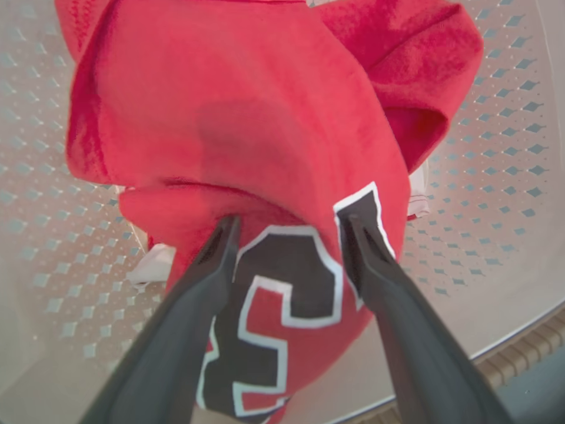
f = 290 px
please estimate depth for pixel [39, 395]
About 11.1cm
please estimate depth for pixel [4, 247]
About 13.0cm
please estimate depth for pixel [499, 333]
About 11.4cm
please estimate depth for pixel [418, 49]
About 13.3cm
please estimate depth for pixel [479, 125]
About 17.3cm
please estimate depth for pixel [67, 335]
About 13.5cm
